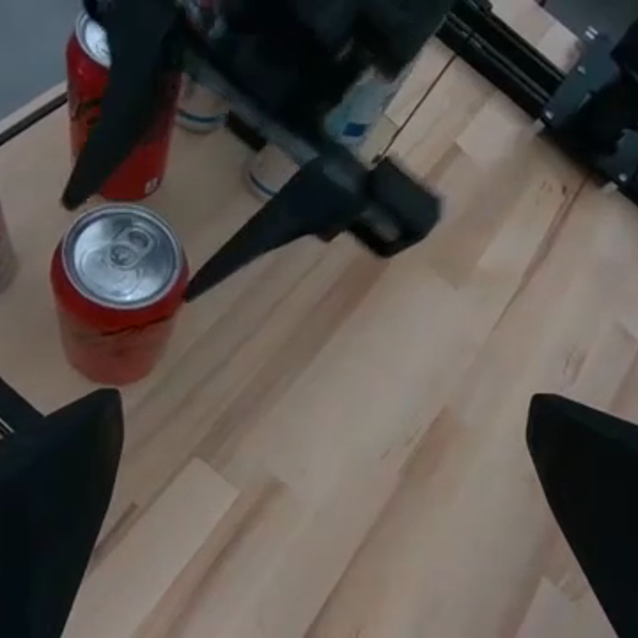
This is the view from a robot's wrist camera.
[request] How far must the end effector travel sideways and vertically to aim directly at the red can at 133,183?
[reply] Slide 118 mm to the left and 13 mm up.
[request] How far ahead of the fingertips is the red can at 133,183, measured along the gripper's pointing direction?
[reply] 303 mm in the pointing direction.
